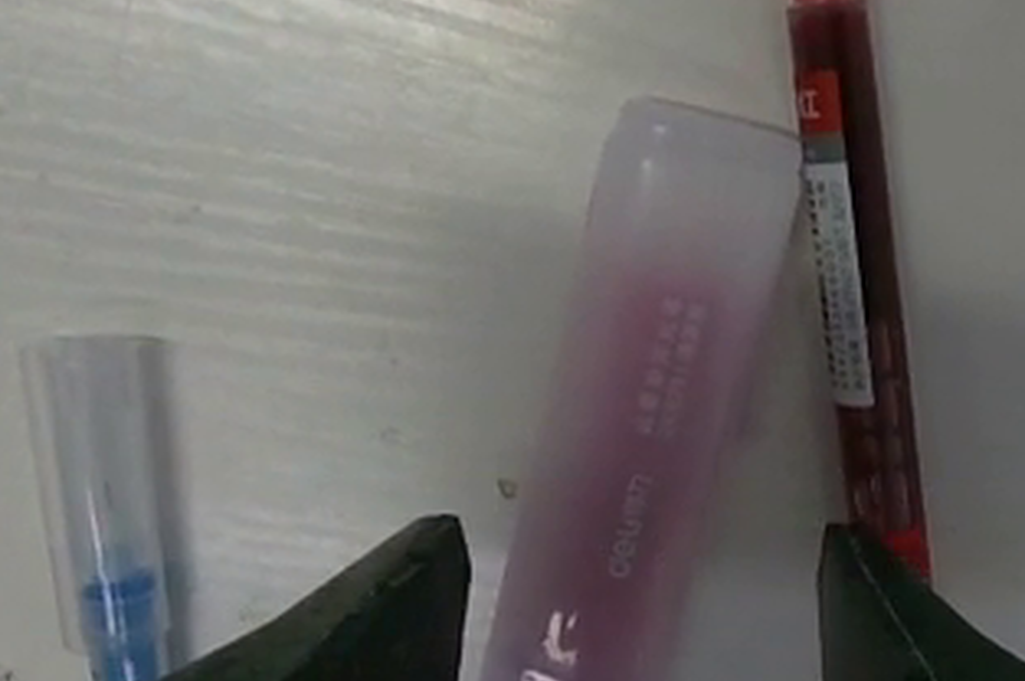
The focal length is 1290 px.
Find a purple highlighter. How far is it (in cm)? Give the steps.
Location: (659, 319)
Endpoints: (516, 517), (694, 560)
Span in pixels = sqrt((694 - 516)^2 + (560 - 517)^2) = 183 px
Physical span ≈ 2.3 cm
Distance = focal length * physical span / span in pixels = 1290 * 2.3 / 183 = 16.2 cm
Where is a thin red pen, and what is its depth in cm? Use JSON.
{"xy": [846, 283], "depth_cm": 15.6}
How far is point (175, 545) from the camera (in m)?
0.170
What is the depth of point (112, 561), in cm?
16.8
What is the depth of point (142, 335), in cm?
16.2
